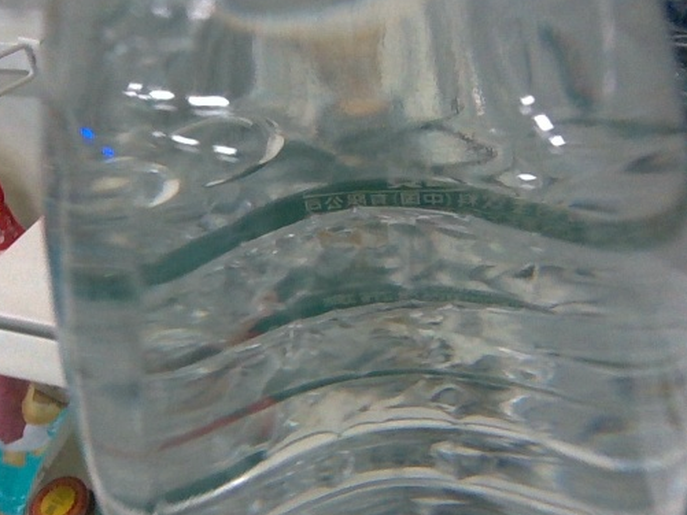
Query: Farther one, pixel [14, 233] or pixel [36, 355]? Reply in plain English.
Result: Comparing pixel [36, 355] and pixel [14, 233], the more distant object is pixel [14, 233].
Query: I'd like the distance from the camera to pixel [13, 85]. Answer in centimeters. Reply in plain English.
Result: The range from the camera to pixel [13, 85] is 60.9 cm.
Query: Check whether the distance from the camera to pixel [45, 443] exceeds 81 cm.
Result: No.
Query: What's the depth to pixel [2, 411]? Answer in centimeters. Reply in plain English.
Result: The camera is separated from pixel [2, 411] by 48.8 cm.
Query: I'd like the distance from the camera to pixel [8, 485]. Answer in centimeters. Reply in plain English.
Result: In camera coordinates, pixel [8, 485] has a depth of 44.7 cm.
